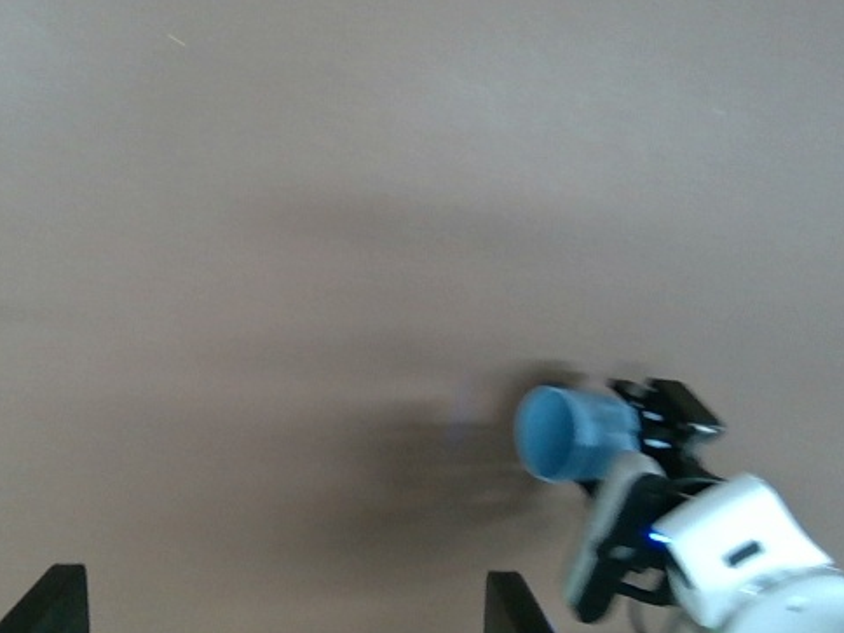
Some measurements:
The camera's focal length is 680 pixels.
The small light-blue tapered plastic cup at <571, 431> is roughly 0.067 m across.
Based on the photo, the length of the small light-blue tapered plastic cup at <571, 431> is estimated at 0.096 m.
